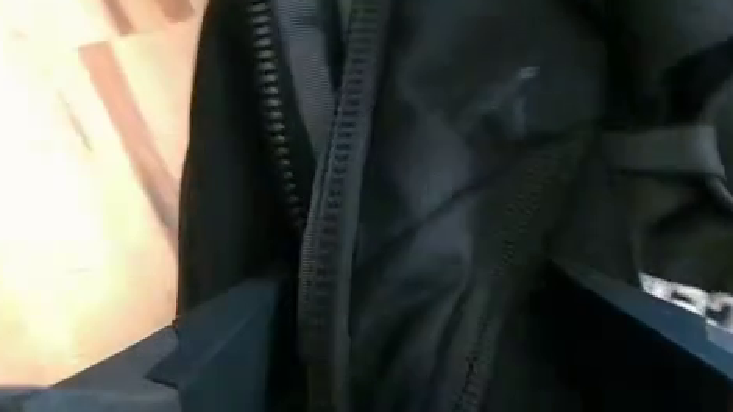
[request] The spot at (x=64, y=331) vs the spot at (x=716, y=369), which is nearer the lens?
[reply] The spot at (x=716, y=369)
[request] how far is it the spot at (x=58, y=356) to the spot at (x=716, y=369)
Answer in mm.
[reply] Roughly 162 millimetres
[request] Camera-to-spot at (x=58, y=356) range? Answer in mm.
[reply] Roughly 149 millimetres
